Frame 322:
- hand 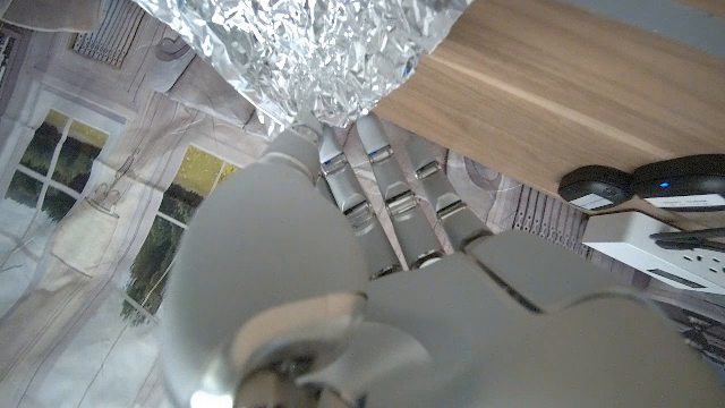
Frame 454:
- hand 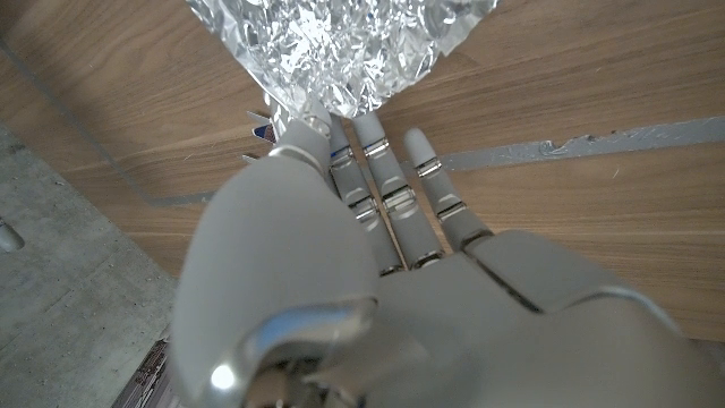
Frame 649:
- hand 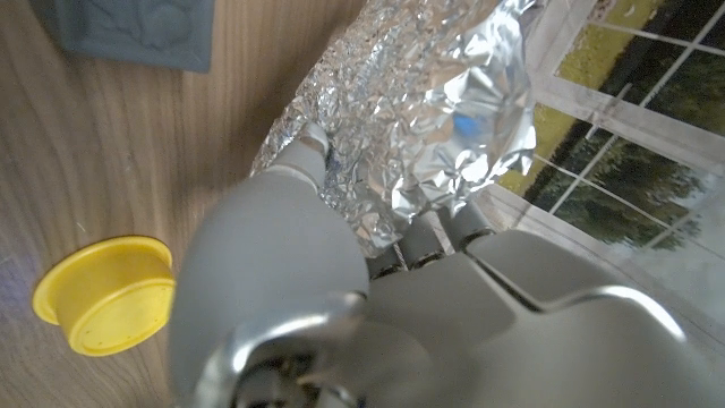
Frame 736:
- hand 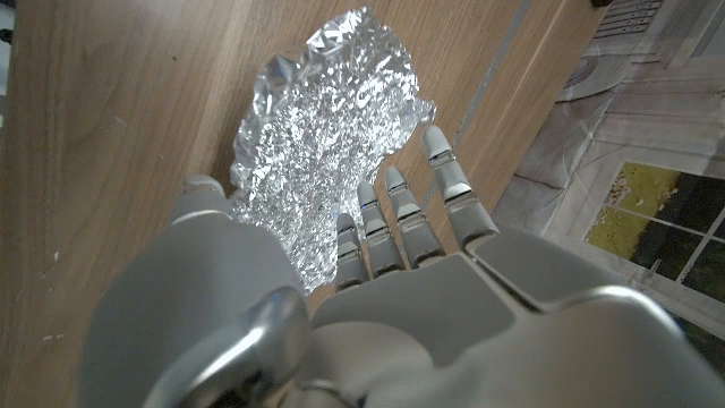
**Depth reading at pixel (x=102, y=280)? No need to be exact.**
about 10 inches

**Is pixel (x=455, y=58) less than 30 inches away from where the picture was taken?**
yes

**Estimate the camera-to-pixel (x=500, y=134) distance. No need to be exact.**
about 20 inches

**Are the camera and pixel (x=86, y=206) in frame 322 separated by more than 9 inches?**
yes

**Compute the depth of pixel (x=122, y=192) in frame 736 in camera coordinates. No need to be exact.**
about 9 inches

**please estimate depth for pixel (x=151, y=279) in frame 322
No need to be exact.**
about 16 inches

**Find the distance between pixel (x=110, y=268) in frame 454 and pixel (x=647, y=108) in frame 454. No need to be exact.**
about 38 inches

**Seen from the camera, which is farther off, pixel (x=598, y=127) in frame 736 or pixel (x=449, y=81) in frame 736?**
pixel (x=598, y=127) in frame 736

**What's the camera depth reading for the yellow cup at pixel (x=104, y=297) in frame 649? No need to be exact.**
about 7 inches

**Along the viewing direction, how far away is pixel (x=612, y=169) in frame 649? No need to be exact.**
about 16 inches

